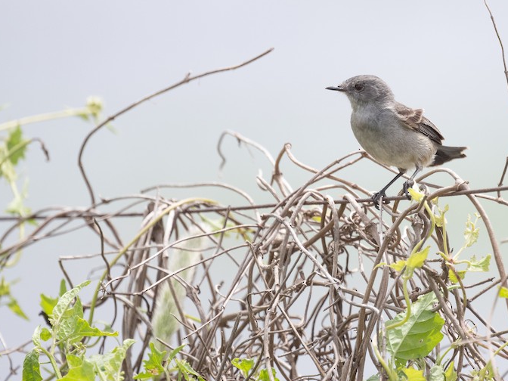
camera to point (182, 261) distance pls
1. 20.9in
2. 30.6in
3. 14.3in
2.
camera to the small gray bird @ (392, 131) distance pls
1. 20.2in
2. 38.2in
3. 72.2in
2.
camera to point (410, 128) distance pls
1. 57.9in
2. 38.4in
2.
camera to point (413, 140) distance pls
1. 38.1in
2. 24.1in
1.
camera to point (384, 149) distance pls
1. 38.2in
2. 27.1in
1.
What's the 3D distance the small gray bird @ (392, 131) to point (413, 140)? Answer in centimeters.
2.0cm
